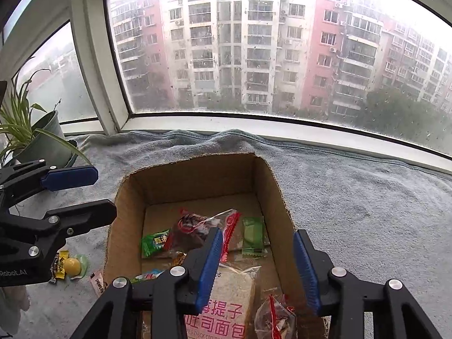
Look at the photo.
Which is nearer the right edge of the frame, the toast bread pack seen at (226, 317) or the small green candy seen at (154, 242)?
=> The toast bread pack.
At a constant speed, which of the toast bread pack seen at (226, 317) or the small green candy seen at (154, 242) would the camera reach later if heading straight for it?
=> The small green candy.
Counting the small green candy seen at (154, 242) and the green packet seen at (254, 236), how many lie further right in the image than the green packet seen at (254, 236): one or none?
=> None.
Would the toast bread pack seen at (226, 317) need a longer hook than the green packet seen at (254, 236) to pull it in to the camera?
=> No.
